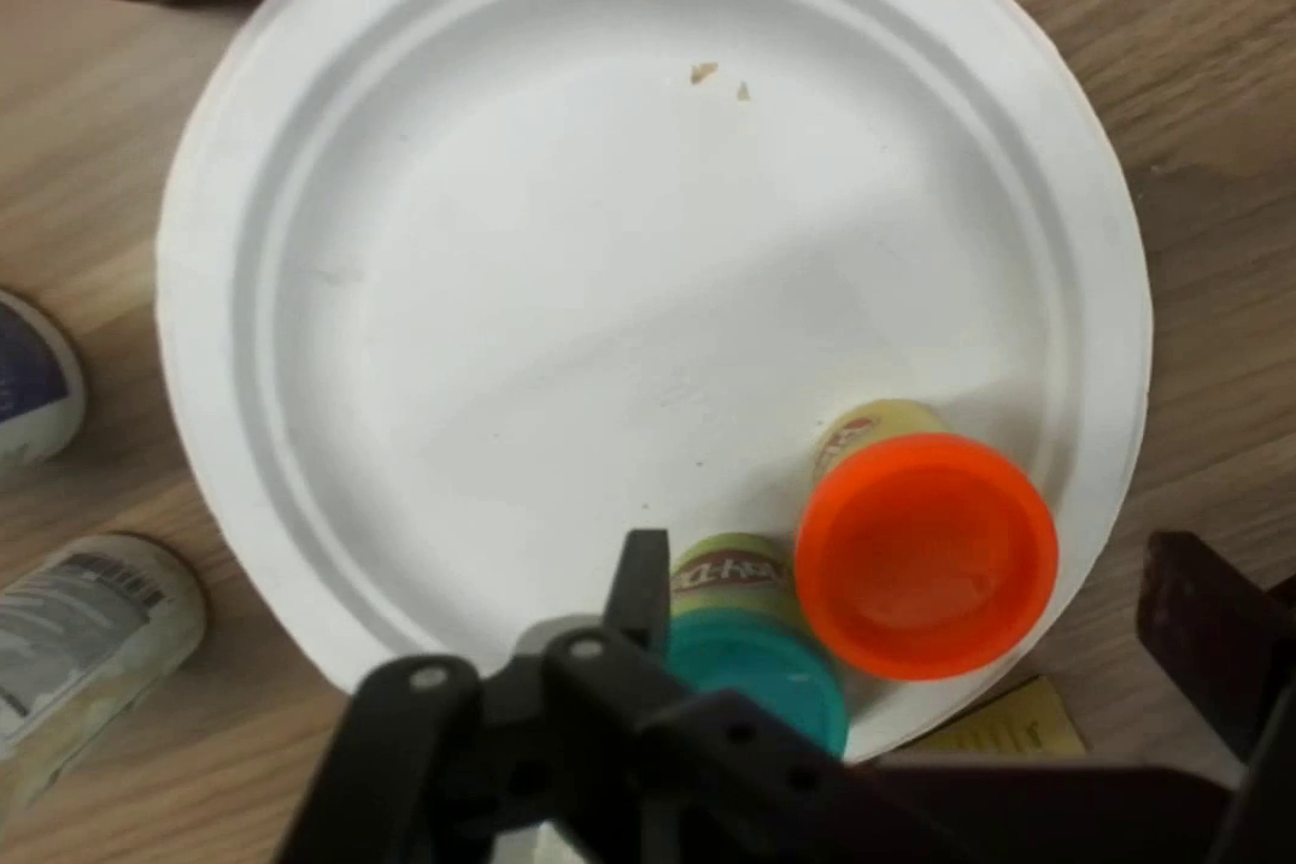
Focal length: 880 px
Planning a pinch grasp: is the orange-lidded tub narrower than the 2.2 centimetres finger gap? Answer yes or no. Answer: no
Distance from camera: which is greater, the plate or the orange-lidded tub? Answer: the plate
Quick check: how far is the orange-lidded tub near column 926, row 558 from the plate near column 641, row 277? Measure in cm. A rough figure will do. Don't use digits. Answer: nine centimetres
